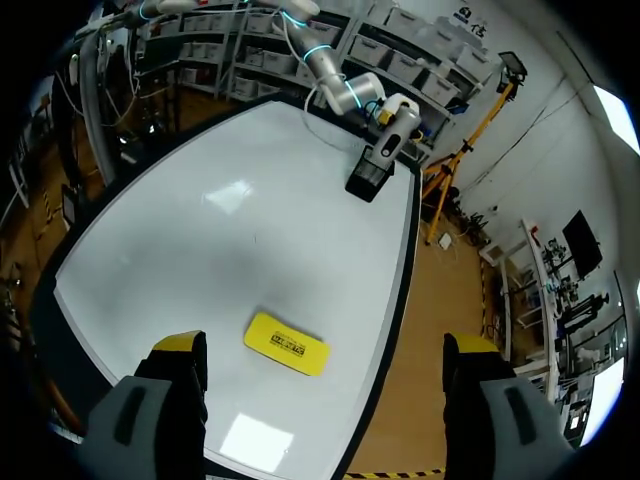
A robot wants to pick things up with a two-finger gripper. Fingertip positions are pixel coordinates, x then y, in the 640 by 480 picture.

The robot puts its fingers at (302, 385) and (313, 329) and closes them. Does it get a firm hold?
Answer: Yes

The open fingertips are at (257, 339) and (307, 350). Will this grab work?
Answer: No

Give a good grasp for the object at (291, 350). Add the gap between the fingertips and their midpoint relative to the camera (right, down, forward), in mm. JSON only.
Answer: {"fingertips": [[274, 369], [296, 325]], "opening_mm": 72, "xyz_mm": [-54, 139, 260]}

